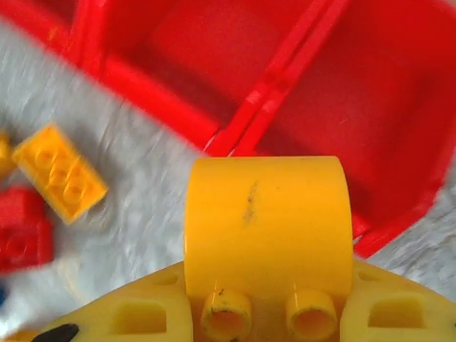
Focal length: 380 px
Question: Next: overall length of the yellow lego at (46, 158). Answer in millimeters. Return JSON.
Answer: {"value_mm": 65}

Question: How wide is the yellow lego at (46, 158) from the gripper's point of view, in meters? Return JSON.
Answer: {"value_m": 0.035}

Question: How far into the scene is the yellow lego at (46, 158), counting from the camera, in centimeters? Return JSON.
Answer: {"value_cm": 25.9}

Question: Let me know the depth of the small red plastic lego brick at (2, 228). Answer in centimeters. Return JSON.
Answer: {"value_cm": 24.3}

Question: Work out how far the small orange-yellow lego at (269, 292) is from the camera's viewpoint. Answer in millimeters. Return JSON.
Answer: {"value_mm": 70}

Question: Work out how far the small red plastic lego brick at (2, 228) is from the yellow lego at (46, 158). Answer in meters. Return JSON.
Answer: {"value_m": 0.052}

